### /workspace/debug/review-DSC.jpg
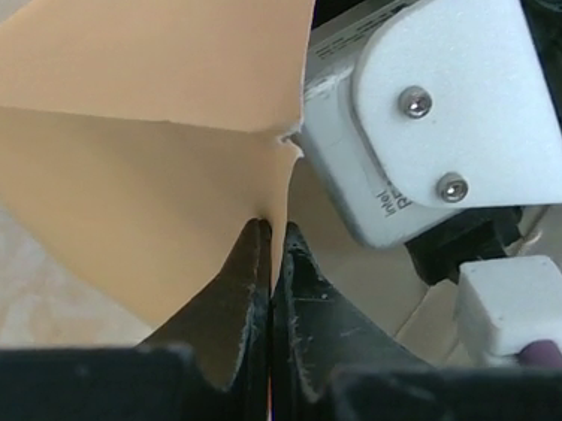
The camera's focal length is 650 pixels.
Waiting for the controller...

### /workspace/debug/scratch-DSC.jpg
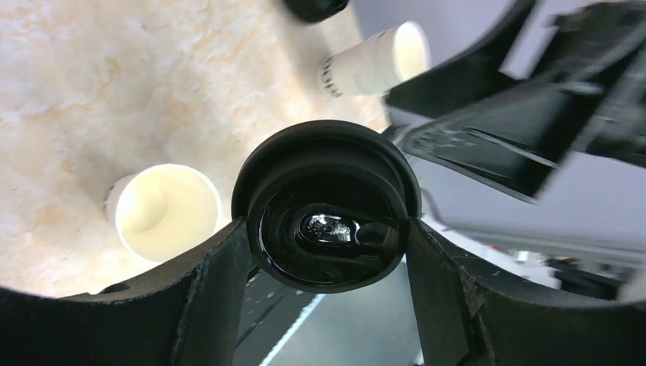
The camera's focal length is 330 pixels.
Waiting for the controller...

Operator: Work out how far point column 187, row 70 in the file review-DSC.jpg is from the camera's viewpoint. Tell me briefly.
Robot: Roughly 5 inches from the viewpoint.
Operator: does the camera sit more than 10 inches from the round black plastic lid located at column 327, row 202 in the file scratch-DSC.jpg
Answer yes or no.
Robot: no
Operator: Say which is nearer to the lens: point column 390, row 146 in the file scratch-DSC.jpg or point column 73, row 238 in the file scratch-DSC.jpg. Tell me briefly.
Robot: That's point column 390, row 146 in the file scratch-DSC.jpg.
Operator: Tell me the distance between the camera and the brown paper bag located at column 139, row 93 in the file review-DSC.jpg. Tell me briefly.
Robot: Estimated at 5 inches.
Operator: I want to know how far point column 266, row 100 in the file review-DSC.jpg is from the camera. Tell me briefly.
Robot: About 5 inches.
